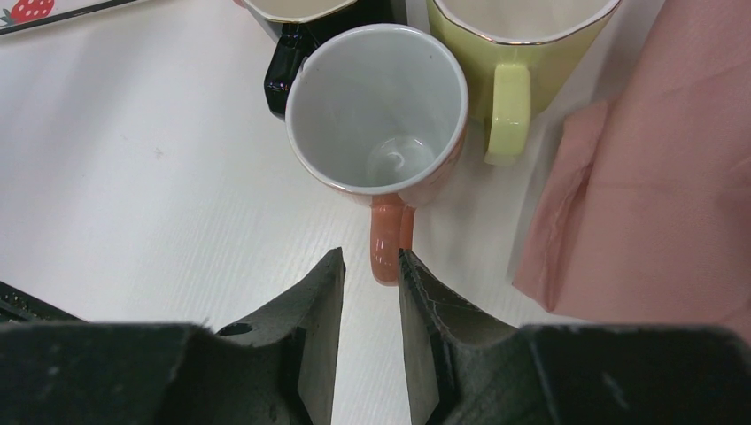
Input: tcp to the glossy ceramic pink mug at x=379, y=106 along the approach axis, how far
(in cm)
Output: 10.9 centimeters
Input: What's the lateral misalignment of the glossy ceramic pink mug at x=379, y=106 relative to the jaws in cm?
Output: right: 0.5 centimeters
